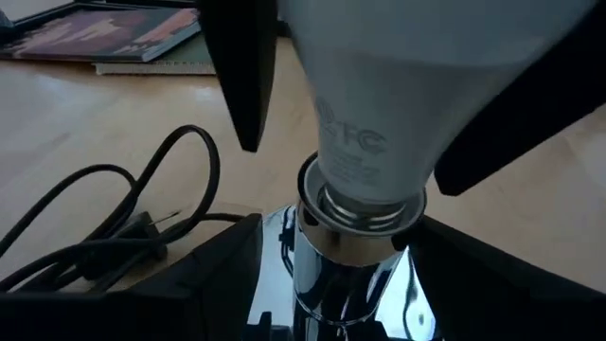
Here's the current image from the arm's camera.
1. So how much further back is the surface at (91, 226) than the chrome lamp stem at (337, 283), then? Use mm. Roughly is fine.
roughly 71 millimeters
2. So how much further back is the surface at (395, 319) than the socket at (345, 248), then? Use mm. Roughly is fine.
roughly 48 millimeters
3. So how much further back is the surface at (151, 23) than the surface at (177, 118), then? Use mm. Roughly is fine.
roughly 116 millimeters
4. So how much further back is the surface at (188, 46) than the surface at (90, 97), then? Use mm. Roughly is fine.
roughly 62 millimeters
5. Give the depth of the surface at (329, 197) relative to the camera. Use mm. Roughly is fine.
roughly 86 millimeters
6. Calculate the distance from the chrome lamp stem at (337, 283) to the socket at (345, 248). Use mm. Roughly is fine.
roughly 24 millimeters
7. What is the direct line distance between the surface at (329, 197) and the surface at (90, 97)? Use mm. Roughly is fine.
roughly 299 millimeters
